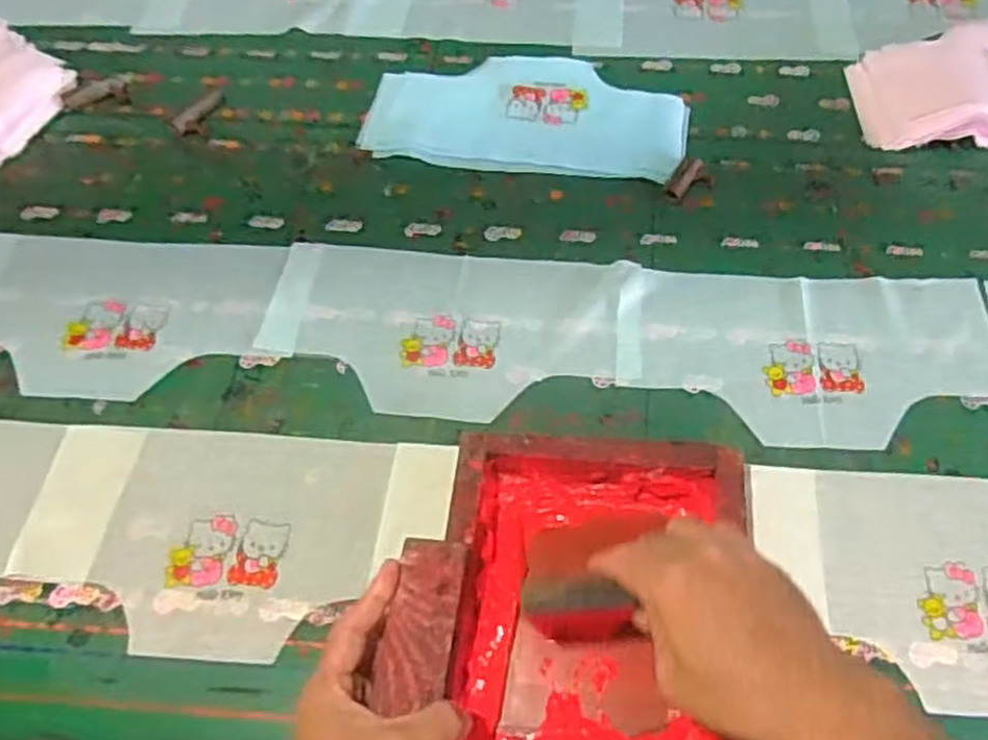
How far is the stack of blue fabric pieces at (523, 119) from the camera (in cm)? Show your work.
Opposite edges: (371, 104), (687, 127)
Physical size ~ 33.6 cm
Size in pixels = sqrt((687 - 371)**2 + (127 - 104)**2) = 317 px
Focal length ~ 770 px
Distance from the camera = focal length * physical size / size in pixels = 770 * 33.6 / 317 = 81.6 cm
